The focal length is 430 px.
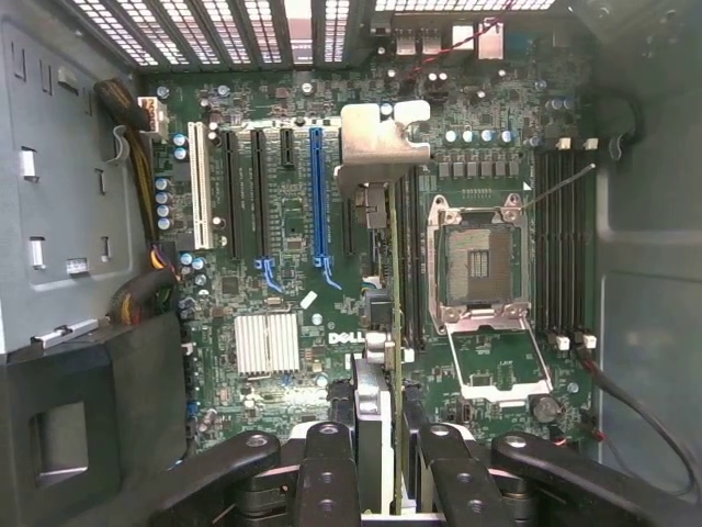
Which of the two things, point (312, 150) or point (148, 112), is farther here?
point (312, 150)

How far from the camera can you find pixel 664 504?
0.077 m

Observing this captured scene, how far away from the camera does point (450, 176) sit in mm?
314

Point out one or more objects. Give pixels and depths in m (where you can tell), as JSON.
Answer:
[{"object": "gpu", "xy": [392, 275]}, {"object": "open CPU socket", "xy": [479, 264], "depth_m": 0.320}]

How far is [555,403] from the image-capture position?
32.8 centimetres

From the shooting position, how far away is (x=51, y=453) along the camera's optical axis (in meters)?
0.184

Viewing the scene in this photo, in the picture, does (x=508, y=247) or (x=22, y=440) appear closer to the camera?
(x=22, y=440)

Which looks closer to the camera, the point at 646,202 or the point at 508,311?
the point at 646,202

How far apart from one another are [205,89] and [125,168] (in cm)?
7.9

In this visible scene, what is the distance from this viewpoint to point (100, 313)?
0.238 metres

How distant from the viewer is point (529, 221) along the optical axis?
1.051 ft

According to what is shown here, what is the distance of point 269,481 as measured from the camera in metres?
0.094

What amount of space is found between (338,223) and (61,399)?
194mm

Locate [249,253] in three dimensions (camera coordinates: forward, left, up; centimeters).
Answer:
(31.0, 7.2, 1.1)

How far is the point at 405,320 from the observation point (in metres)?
0.317

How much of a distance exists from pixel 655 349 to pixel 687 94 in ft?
0.504

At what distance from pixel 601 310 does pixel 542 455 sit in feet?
0.886

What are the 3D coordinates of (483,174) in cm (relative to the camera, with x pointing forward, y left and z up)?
(31.2, -9.7, 6.9)
